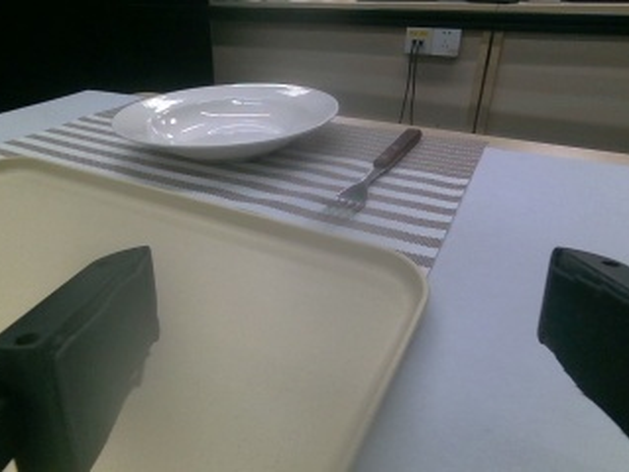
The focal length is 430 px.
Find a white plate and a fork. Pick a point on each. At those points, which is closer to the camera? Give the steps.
White plate: pixel (227, 122), depth ≈ 46.0 cm
Fork: pixel (350, 201), depth ≈ 31.1 cm
Compare the depths: 31.1 < 46.0
Answer: fork
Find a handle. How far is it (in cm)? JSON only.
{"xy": [407, 140], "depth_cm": 39.6}
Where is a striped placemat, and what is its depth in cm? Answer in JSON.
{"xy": [284, 185], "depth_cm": 33.7}
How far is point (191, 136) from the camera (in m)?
0.429
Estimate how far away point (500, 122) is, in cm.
141.2
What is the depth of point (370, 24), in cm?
110.8
